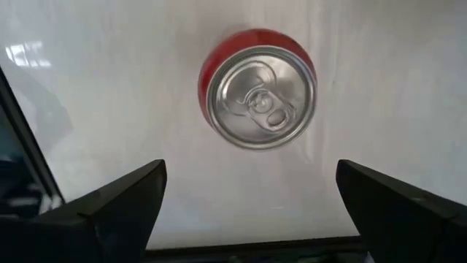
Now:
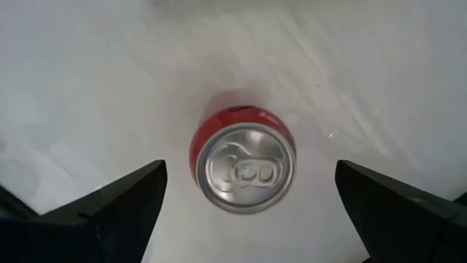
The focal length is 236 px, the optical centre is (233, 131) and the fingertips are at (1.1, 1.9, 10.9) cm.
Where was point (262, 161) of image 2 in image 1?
[281, 103]
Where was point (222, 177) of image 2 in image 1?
[235, 92]
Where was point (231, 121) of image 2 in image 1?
[270, 42]
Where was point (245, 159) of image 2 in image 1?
[267, 90]
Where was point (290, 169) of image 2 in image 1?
[299, 125]
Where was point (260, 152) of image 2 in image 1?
[284, 92]
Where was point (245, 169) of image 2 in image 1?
[263, 100]
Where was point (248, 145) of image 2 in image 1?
[278, 77]
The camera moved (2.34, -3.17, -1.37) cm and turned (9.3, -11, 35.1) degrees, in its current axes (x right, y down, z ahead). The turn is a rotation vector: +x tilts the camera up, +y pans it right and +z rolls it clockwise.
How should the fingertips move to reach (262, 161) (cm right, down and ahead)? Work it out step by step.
Same point in image 1: (281, 103)
Lens distortion: small
Corrected for the turn = (281, 103) rotated by (-9.3, 11, -35.1) degrees = (312, 102)
Parallax in y = 102 - 161 = -59 px
Pixels from centre = 102 - 131 = -29 px
Depth = (focal length * move down - pixels from centre * move ahead) / parallax = (236 * (-3.17) - (-29) * (-1.37)) / (-59) = (-748.12 - 39.73) / (-59) = -787.85 / (-59) = 13.4 cm
Right of the camera = (x - centre x) * depth / focal length = (262 - 233) * 13.4 / 236 = 1.6 cm
Down from the camera = (y - centre y) * depth / focal length = (161 - 131) * 13.4 / 236 = 1.7 cm
Offset = (right, down, depth) - fingertips = (1.6, 1.7, 13.4) - (1.1, 1.9, 10.9) = (0.5, -0.2, 2.5) cm
Is that point where the fingertips would close? no
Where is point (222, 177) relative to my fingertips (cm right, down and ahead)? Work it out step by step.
Same point in image 1: (235, 92)
Lens distortion: small
Corrected for the turn = (235, 92) rotated by (-9.3, 11, -35.1) degrees = (266, 121)
Parallax in y = 121 - 177 = -56 px
Pixels from centre = 121 - 131 = -10 px
Depth = (focal length * move down - pixels from centre * move ahead) / parallax = (236 * (-3.17) - (-10) * (-1.37)) / (-56) = (-748.12 - 13.7) / (-56) = -761.82 / (-56) = 13.6 cm
Right of the camera = (x - centre x) * depth / focal length = (222 - 233) * 13.6 / 236 = -0.6 cm
Down from the camera = (y - centre y) * depth / focal length = (177 - 131) * 13.6 / 236 = 2.7 cm
Offset = (right, down, depth) - fingertips = (-0.6, 2.7, 13.6) - (1.1, 1.9, 10.9) = (-1.7, 0.8, 2.7) cm
Is that point where the fingertips would close? no
